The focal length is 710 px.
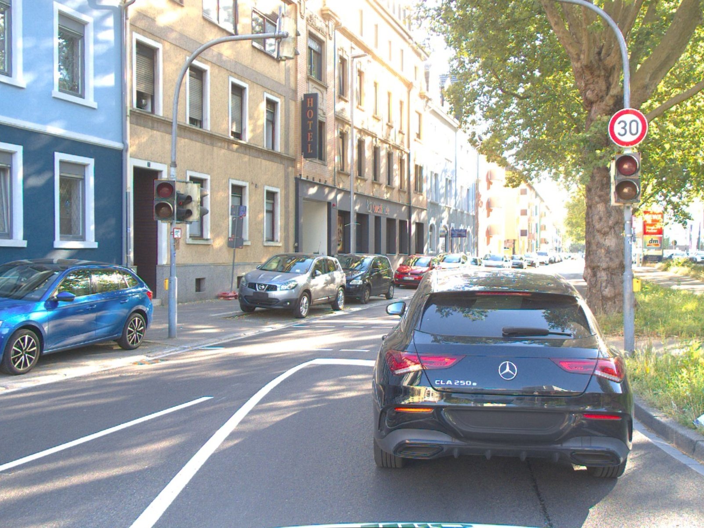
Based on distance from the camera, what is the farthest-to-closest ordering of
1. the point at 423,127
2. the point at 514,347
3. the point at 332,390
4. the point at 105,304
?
the point at 423,127
the point at 105,304
the point at 332,390
the point at 514,347

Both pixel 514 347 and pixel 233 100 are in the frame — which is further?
pixel 233 100

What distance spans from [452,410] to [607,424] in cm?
91

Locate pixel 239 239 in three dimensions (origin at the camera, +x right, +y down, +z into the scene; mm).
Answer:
(-3691, -782, 23439)

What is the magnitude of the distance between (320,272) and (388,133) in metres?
22.7

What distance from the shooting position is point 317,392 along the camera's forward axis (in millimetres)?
8178

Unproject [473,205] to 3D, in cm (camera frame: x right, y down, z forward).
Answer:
(1128, -521, 6577)

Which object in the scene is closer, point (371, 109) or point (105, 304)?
point (105, 304)

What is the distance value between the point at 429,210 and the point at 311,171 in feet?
68.7

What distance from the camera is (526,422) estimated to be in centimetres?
412

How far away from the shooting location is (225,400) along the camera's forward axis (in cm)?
787

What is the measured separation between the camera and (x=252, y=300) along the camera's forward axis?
18460 millimetres

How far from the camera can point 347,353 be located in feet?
37.9

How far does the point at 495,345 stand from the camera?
14.3 feet

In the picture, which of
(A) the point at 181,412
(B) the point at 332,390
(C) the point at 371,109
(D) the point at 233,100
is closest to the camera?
(A) the point at 181,412

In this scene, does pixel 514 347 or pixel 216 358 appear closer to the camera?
pixel 514 347

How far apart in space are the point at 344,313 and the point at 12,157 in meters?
9.20

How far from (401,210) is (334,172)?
36.0ft

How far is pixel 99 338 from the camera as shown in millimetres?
11918

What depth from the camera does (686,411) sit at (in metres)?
6.69

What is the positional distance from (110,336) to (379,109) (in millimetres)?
29106

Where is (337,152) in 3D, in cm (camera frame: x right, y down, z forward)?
(-68, -497, 3320)

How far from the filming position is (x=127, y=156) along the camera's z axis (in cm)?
1896
